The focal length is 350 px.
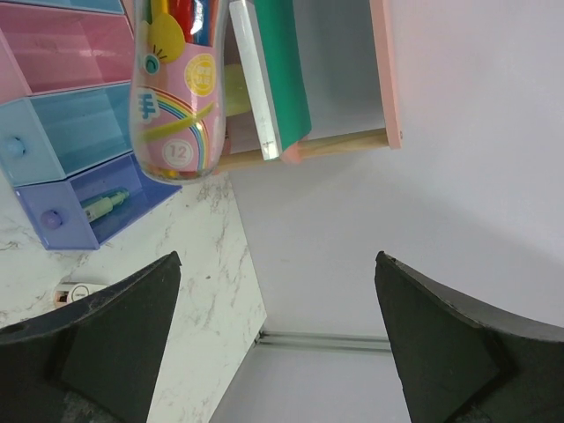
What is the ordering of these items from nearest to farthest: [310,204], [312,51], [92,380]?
[92,380] → [312,51] → [310,204]

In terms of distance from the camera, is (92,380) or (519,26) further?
(519,26)

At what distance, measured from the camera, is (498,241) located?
24.74 inches

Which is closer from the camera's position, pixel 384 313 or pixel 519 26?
pixel 384 313

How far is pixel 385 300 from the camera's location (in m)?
0.13

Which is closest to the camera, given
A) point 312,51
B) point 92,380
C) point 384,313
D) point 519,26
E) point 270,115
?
point 92,380

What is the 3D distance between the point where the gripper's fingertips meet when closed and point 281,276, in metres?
0.68

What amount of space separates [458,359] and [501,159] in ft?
2.01

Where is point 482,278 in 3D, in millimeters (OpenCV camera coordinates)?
(392, 129, 663)

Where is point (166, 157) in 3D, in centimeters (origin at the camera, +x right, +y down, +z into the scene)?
(-5.6, -2.7, 16.9)

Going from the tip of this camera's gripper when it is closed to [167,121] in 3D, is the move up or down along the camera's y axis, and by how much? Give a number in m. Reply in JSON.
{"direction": "up", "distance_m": 0.063}

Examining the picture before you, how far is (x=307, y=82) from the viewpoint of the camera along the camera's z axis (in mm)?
644

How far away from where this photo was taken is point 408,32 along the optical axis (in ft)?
1.83

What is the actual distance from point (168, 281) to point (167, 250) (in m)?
0.44

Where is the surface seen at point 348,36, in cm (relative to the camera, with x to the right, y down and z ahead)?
(11.9, -30.6, 59.6)

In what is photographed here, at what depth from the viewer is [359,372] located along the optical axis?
0.73 meters

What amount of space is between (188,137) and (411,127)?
53.4 centimetres

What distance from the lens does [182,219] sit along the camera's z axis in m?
0.59

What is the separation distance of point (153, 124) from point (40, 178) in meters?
0.23

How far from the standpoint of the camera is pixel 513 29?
0.51m

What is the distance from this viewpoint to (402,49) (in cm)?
56.9

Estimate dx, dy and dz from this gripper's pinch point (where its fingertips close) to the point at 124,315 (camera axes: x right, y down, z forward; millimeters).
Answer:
(-42, 8, -53)

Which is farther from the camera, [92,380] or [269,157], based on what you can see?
[269,157]

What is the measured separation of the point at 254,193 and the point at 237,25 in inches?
15.63

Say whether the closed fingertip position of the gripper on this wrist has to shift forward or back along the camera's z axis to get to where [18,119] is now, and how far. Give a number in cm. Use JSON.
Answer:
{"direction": "forward", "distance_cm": 15.4}

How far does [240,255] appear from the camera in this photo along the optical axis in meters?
0.77

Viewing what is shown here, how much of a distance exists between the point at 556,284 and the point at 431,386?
2.320 feet
